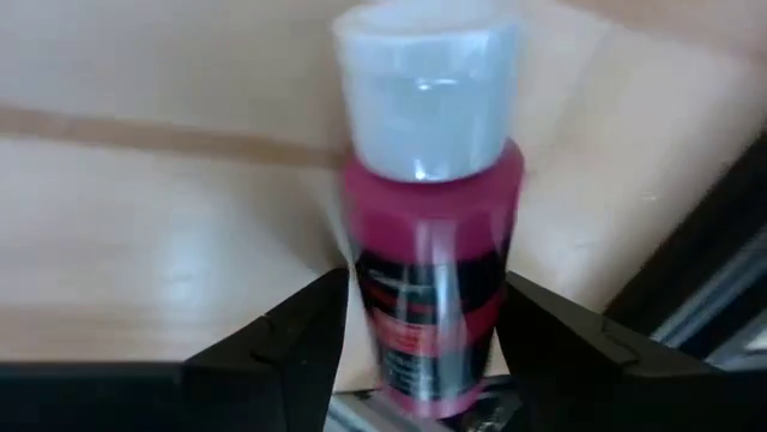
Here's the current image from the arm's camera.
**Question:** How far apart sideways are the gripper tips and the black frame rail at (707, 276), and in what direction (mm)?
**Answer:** 100 mm to the right

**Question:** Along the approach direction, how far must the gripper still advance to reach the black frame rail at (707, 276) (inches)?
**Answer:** approx. 0.8 in

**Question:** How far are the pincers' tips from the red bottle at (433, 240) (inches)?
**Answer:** approx. 1.6 in

